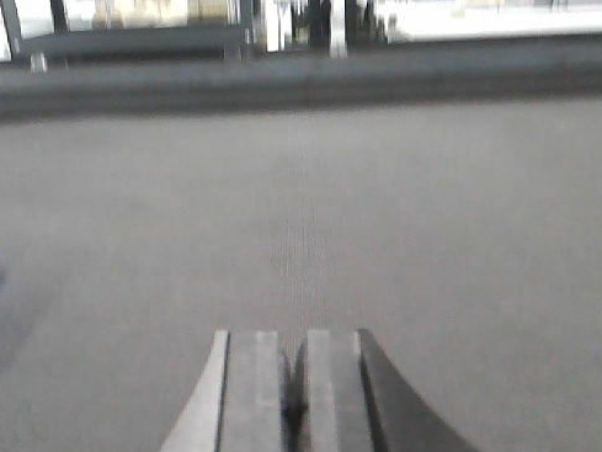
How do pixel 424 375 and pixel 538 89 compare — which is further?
pixel 538 89

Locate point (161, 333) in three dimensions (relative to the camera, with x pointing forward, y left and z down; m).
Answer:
(0.418, 0.095, 0.073)

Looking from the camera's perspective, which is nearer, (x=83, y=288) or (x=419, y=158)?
(x=83, y=288)

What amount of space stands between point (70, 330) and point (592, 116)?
0.762 metres

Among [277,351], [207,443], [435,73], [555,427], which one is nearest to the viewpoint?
[207,443]

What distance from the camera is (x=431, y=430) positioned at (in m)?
0.088

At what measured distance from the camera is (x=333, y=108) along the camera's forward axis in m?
0.993

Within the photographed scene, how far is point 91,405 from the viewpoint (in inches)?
13.79

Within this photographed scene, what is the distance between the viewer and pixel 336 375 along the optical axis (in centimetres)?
10.2

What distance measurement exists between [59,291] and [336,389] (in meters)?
0.434

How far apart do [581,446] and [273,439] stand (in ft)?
0.902

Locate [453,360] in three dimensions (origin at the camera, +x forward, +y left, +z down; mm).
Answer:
(377, -93, 82)

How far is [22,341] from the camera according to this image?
41.5 centimetres

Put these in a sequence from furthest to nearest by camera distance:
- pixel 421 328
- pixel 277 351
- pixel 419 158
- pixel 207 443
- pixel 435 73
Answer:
pixel 435 73, pixel 419 158, pixel 421 328, pixel 277 351, pixel 207 443

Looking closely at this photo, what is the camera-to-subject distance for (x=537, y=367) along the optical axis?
1.204 ft

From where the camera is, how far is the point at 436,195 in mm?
631

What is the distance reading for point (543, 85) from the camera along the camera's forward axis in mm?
998

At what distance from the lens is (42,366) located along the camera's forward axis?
38.7cm

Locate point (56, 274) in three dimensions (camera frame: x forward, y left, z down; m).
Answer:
(0.512, 0.206, 0.040)

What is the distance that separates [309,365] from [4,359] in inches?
14.02

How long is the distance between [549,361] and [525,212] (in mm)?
237

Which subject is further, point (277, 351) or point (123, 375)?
point (123, 375)

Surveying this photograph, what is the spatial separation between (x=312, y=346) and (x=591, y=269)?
430mm
